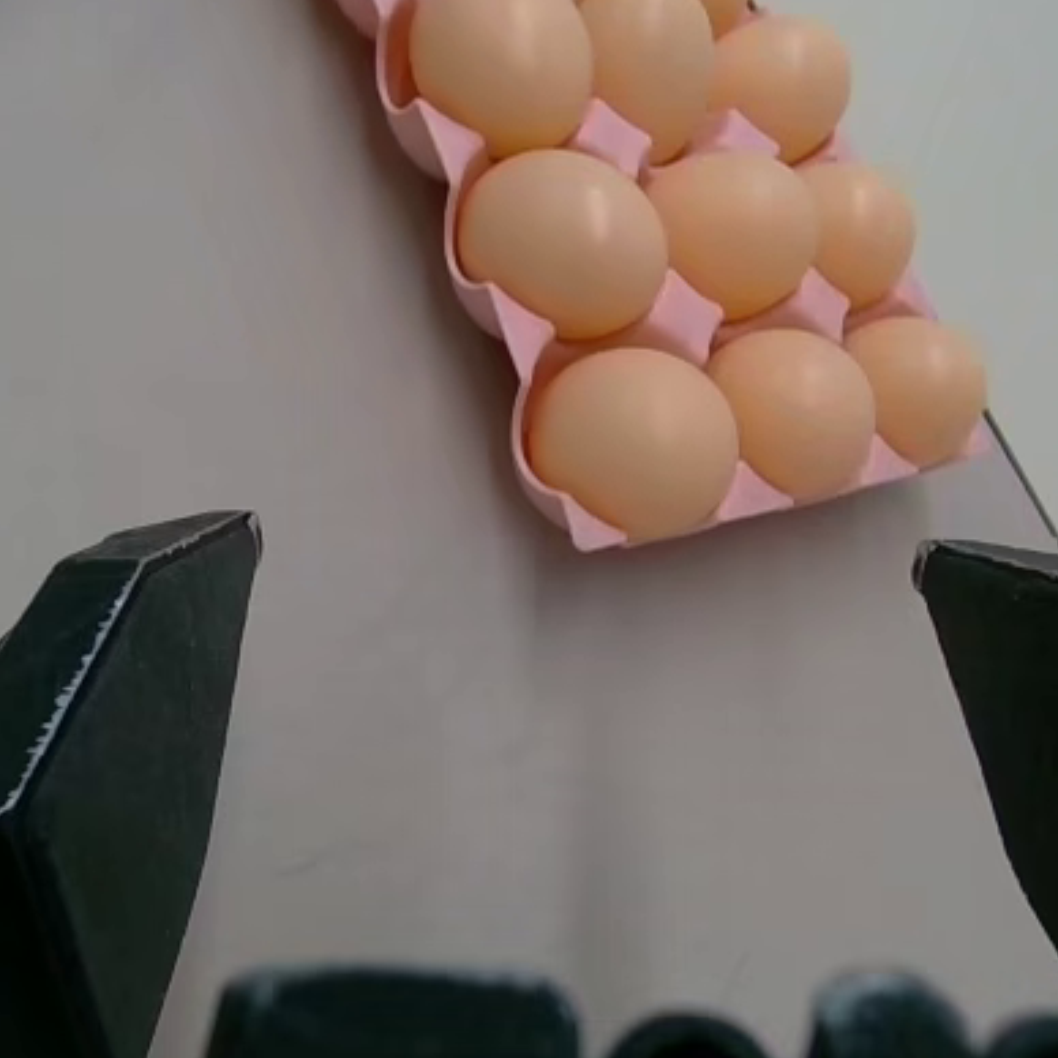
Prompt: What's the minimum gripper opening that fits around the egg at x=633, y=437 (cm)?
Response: 4.1 centimetres

